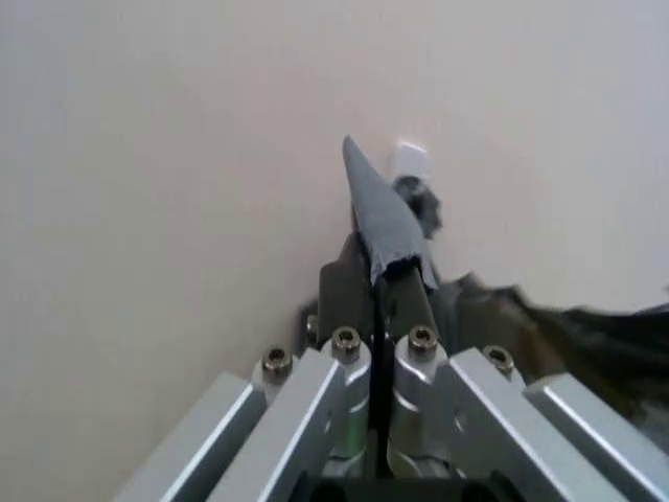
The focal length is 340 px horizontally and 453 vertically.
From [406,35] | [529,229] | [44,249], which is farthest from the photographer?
[529,229]

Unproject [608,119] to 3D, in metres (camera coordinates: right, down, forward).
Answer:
(0.432, -0.160, 0.532)

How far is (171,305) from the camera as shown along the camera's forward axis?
0.35 metres

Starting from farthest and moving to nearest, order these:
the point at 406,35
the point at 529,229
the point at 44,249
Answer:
the point at 529,229 → the point at 406,35 → the point at 44,249

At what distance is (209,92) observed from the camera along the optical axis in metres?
0.34

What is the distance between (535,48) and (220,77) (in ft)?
1.38

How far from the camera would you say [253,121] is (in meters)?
0.36

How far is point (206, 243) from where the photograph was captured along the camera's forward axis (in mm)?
358

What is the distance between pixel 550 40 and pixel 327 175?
35.5 centimetres

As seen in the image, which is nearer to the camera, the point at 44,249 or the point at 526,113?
the point at 44,249

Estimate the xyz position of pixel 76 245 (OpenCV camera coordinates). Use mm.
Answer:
(-245, -7, 319)

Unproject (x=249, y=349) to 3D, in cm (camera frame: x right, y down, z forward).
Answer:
(-9.8, 8.2, 39.1)

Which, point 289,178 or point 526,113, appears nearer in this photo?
point 289,178

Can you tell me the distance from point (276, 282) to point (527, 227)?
380mm

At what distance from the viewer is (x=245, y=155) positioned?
359mm

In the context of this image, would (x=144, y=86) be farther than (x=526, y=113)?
No

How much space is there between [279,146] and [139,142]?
13.6 centimetres

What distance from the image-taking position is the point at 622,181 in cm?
56.4

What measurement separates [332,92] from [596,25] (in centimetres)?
41.6

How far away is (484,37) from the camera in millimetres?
436

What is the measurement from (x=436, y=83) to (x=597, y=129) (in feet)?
0.99

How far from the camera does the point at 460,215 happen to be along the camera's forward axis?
0.47 metres

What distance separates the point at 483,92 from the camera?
44.8 cm
